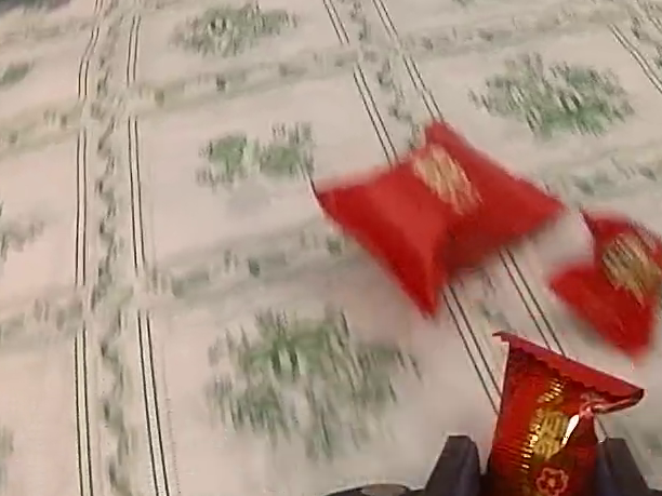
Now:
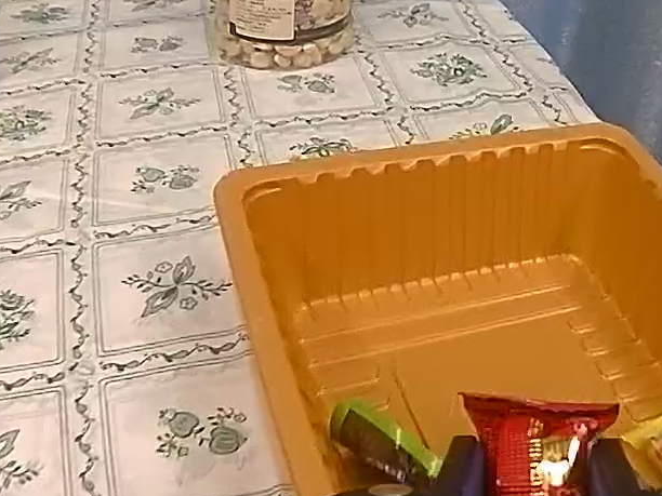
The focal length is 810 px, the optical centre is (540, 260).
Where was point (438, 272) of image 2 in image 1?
out of view
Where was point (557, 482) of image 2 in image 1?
moved
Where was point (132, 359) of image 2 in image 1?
out of view
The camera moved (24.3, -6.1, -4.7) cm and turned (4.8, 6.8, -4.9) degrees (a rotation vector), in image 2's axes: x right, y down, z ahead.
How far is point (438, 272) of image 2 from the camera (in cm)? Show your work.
In image 1: out of view, so can't triangulate
Depth ≈ 40.5 cm
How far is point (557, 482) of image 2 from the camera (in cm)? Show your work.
In image 1: it moved, so can't triangulate
Depth ≈ 14.3 cm
